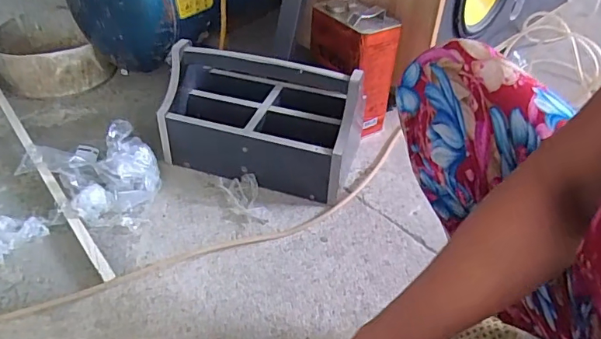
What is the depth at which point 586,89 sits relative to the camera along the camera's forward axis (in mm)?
1028

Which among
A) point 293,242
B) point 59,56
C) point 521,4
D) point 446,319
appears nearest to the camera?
point 446,319

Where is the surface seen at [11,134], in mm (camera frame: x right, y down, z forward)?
(-565, -67, 908)

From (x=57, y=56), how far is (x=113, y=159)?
32.3 cm

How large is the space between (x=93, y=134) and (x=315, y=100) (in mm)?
450

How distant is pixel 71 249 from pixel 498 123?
637 mm

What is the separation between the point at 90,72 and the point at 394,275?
0.781m

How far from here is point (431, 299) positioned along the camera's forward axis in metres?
0.378

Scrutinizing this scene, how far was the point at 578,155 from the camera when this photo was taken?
1.045ft

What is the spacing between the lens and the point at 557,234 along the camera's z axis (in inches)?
13.63

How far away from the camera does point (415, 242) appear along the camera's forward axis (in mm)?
786

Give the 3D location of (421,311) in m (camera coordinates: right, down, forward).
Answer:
(0.093, 0.110, 0.379)

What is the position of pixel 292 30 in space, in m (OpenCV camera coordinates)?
(-0.018, -0.296, 1.010)

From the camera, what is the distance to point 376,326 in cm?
39.3

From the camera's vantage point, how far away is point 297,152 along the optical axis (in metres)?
0.806

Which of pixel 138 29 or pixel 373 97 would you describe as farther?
pixel 373 97

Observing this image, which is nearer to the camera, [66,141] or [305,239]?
[305,239]

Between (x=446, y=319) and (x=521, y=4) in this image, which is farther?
(x=521, y=4)

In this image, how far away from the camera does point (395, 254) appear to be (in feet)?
2.527

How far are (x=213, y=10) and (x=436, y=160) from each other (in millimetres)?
632

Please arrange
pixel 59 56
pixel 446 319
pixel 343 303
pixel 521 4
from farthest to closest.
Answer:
pixel 521 4, pixel 59 56, pixel 343 303, pixel 446 319

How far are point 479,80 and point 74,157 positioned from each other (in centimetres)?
68.4

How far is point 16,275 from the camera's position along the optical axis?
0.691 m
